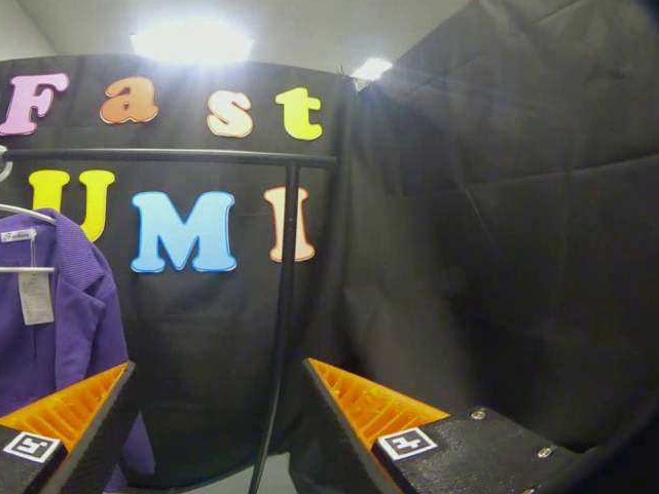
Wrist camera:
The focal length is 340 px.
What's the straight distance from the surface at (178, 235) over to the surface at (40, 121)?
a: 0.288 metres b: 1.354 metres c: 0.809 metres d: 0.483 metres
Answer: c
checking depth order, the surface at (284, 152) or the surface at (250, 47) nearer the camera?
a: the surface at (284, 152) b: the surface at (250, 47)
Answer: a
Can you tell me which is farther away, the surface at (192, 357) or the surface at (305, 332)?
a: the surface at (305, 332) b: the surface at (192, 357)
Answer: a
